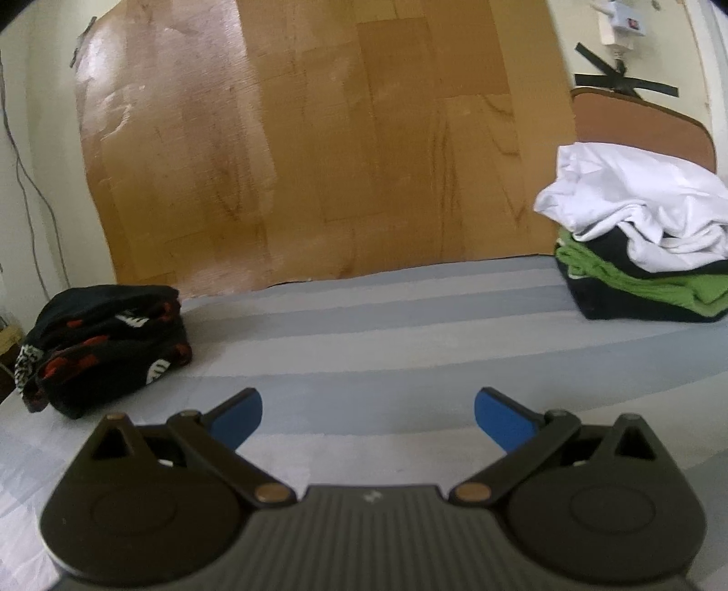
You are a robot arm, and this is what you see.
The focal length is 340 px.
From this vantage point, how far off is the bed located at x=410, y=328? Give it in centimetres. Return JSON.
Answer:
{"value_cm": 28.1}
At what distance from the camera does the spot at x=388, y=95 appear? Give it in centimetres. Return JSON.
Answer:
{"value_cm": 35.2}
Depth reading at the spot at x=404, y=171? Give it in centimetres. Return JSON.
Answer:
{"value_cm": 39.3}
